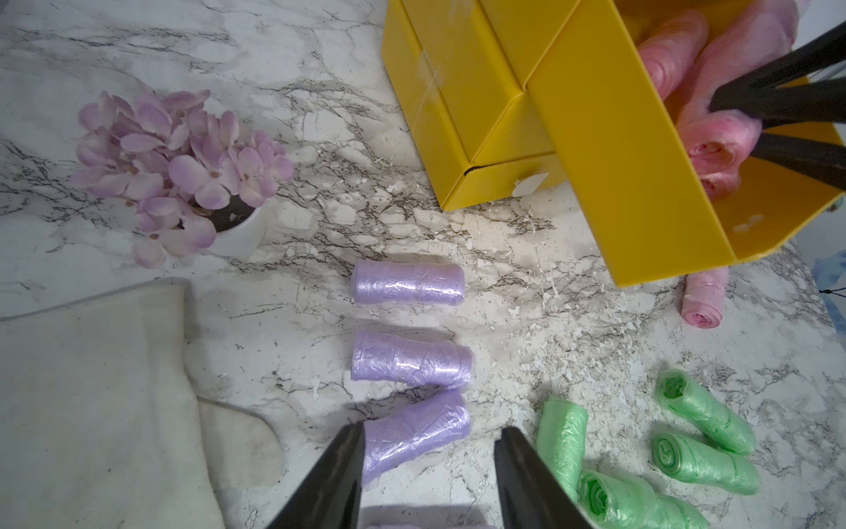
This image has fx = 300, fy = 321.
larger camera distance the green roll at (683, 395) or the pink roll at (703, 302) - The pink roll
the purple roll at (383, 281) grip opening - 3.2 cm
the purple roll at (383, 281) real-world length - 10.1 cm
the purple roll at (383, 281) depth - 25.1 cm
